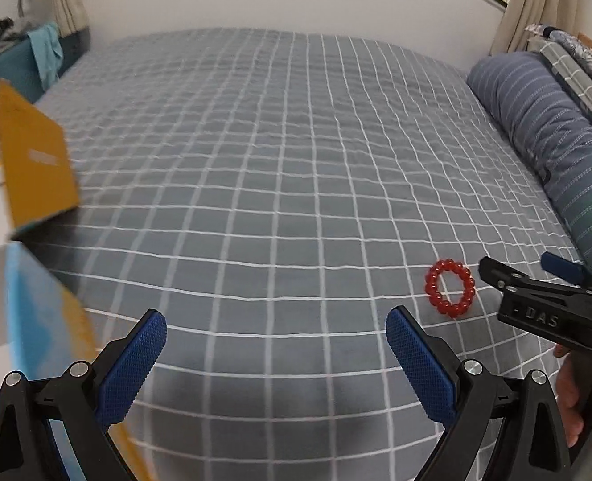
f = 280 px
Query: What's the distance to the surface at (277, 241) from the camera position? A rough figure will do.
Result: 0.29 m
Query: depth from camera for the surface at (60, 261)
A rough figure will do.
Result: 0.23 m
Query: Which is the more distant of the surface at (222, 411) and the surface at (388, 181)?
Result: the surface at (388, 181)
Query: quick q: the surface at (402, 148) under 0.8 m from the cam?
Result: yes
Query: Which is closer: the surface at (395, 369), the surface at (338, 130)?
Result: the surface at (395, 369)
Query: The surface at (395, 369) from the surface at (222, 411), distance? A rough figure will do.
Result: 0.15 m
